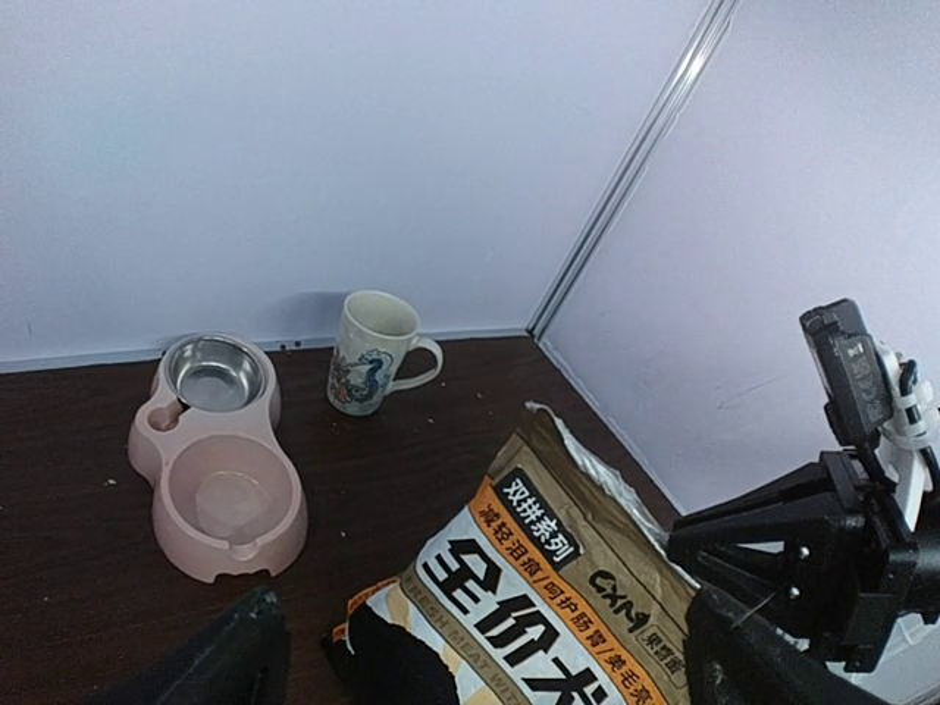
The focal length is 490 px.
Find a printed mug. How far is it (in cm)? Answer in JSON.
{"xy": [373, 354], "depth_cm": 54.9}
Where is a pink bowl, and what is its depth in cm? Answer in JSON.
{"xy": [237, 552], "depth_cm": 37.4}
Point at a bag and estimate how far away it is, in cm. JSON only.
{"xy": [588, 586], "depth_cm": 23.4}
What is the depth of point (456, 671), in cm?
26.6
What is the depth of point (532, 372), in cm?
86.3
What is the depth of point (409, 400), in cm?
68.4
